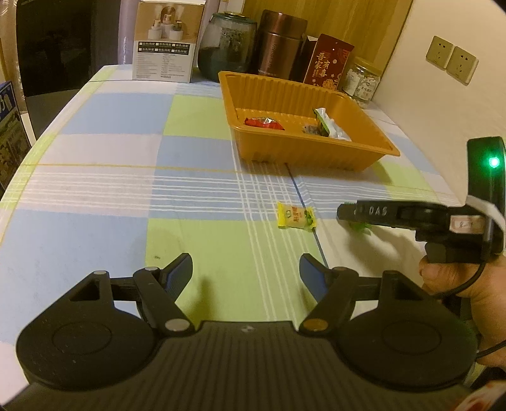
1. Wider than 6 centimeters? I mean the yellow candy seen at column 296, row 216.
no
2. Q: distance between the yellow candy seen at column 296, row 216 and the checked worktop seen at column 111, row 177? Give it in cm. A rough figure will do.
21
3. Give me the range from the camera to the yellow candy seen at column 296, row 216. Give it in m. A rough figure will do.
0.25
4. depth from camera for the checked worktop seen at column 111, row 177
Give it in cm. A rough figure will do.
24
